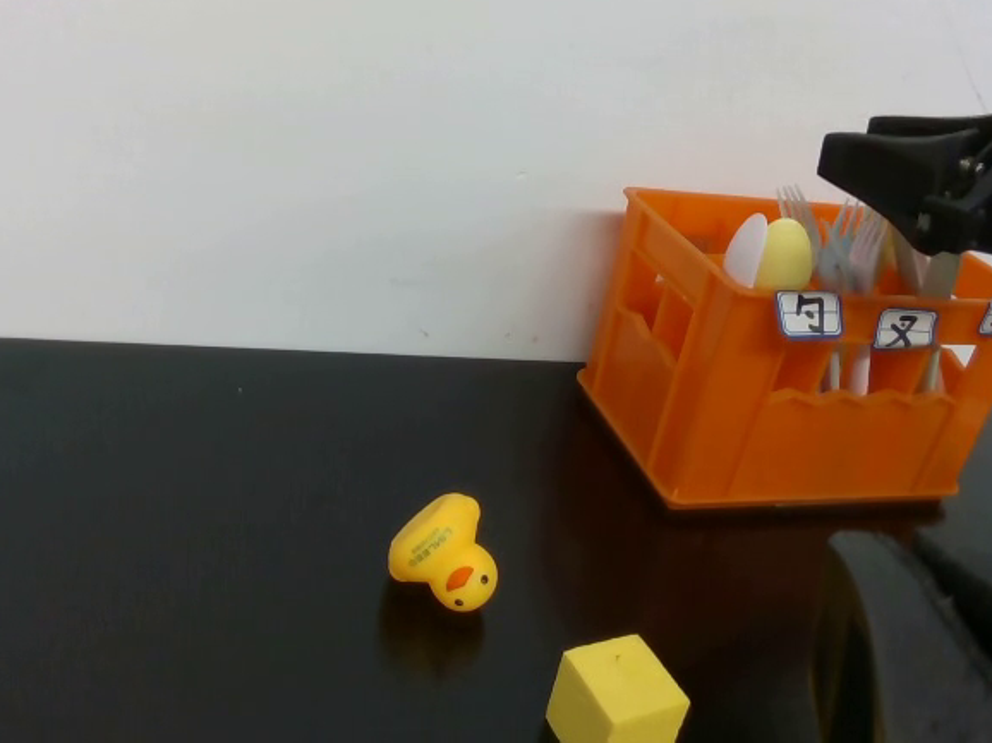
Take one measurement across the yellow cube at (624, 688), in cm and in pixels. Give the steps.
Physical size ≈ 4.9 cm
Opposite edges: (553, 688), (680, 688)
Size in pixels = 680 − 553 = 127 px
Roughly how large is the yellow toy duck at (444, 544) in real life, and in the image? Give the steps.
Physical size ≈ 4.6 cm
Opposite edges: (407, 524), (497, 573)
Size in pixels = √((497 − 407)² + (573 − 524)²) = 102 px
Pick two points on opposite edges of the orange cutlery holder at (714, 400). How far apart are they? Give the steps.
Physical size ≈ 23.1 cm
Opposite edges: (599, 322), (985, 420)
Size in pixels = √((985 − 599)² + (420 − 322)²) = 398 px
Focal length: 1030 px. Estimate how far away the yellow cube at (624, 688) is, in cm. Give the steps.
Depth = focal length × physical size ÷ size in pixels = 1030 × 4.9 ÷ 127 = 39.7 cm
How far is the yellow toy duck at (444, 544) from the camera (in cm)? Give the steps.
Depth = focal length × physical size ÷ size in pixels = 1030 × 4.6 ÷ 102 = 46.5 cm
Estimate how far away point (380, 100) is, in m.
0.58
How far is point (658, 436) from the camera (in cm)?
56.9
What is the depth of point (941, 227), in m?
0.46
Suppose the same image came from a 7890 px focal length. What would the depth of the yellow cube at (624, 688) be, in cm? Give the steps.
Depth = focal length × physical size ÷ size in pixels = 7890 × 4.9 ÷ 127 = 304.4 cm
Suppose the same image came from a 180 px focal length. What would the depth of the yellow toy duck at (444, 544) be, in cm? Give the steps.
Depth = focal length × physical size ÷ size in pixels = 180 × 4.6 ÷ 102 = 8.1 cm
